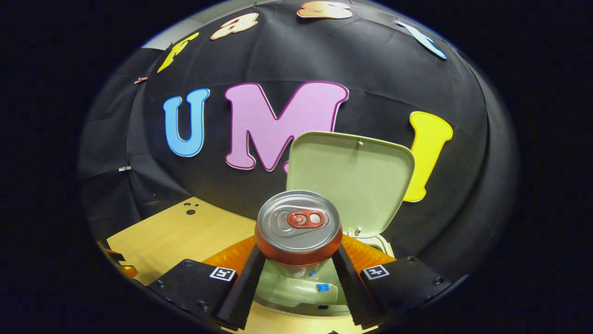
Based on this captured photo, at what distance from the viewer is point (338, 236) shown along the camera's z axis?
8.6 cm

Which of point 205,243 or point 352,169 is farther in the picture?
point 205,243

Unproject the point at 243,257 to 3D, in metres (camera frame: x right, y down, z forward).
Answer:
(-0.040, 0.073, 0.090)

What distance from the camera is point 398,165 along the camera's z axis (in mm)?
175

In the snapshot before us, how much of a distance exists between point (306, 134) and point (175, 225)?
745 millimetres

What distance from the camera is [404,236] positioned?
416mm

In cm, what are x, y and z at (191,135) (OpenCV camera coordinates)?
(-40.3, -16.0, 45.0)

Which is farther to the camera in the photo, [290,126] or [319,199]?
[290,126]

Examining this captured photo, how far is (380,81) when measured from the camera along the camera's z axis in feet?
0.831

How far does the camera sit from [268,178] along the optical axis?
45.7cm

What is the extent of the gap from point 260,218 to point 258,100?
37.2 cm

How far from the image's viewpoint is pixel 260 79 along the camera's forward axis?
326 millimetres

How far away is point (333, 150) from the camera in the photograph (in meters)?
0.195

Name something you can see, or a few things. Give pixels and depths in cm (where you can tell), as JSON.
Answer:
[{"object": "held pop can", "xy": [298, 229], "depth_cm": 8.4}, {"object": "raised lid", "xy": [350, 178], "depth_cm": 20.3}, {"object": "bin", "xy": [296, 292]}]

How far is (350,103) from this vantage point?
0.991 ft

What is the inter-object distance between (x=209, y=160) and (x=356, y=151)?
515 mm

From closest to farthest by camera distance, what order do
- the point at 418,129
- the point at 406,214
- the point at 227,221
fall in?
the point at 418,129 → the point at 406,214 → the point at 227,221

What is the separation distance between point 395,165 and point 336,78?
0.273 m
